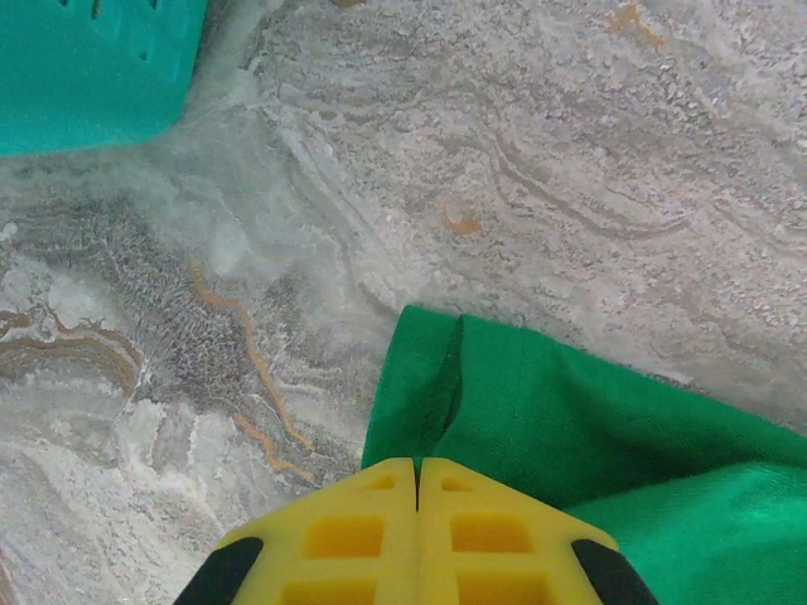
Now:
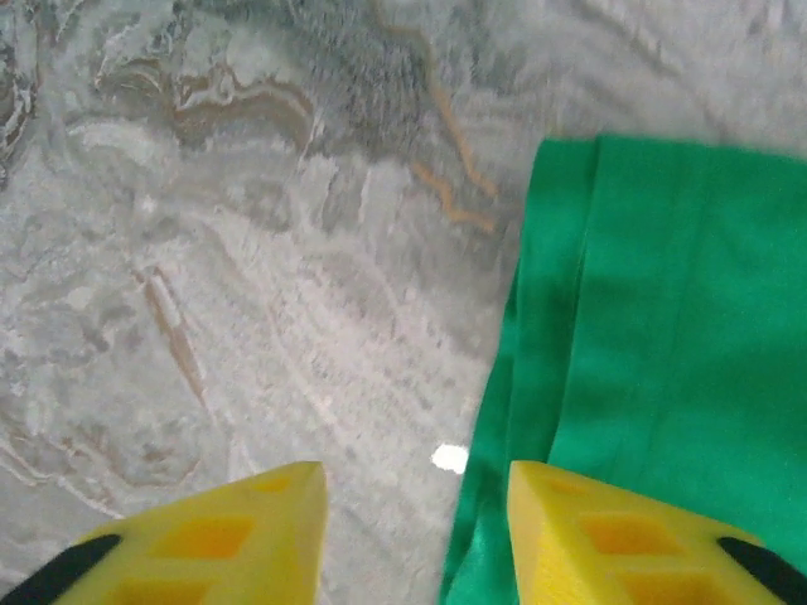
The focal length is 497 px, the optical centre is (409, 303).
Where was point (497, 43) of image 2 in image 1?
[307, 321]
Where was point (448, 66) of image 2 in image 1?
[265, 335]
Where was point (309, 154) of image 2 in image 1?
[137, 398]
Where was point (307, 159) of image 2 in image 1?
[134, 402]
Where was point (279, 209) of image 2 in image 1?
[107, 447]
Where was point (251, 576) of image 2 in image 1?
on the gripper
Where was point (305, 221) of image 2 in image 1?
[135, 459]
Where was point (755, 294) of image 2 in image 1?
hidden
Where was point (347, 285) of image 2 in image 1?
[179, 520]
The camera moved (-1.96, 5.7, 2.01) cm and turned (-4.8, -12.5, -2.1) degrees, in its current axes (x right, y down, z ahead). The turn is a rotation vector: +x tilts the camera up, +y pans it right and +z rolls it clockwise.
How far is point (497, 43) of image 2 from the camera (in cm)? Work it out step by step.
In image 1: (307, 321)
Lens distortion: small
With the camera's turn undone = (307, 321) rotated by (4.8, 12.5, 2.1) degrees = (417, 278)
Disparity in y = 278 - 43 = 235 px
Pixels from centre = 278 - 303 = -25 px
Depth = (focal length * move down - pixels from centre * move ahead) / disparity = (497 * 5.7 - (-25) * 2.01) / 235 = (2832.9 - (-50.25)) / 235 = 2883.15 / 235 = 12.3 cm
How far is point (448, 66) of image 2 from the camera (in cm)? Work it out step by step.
In image 1: (265, 335)
Lens distortion: small
With the camera's turn undone = (265, 335) rotated by (4.8, 12.5, 2.1) degrees = (377, 290)
Disparity in y = 290 - 66 = 224 px
Pixels from centre = 290 - 303 = -13 px
Depth = (focal length * move down - pixels from centre * move ahead) / disparity = (497 * 5.7 - (-13) * 2.01) / 224 = (2832.9 - (-26.13)) / 224 = 2859.03 / 224 = 12.8 cm
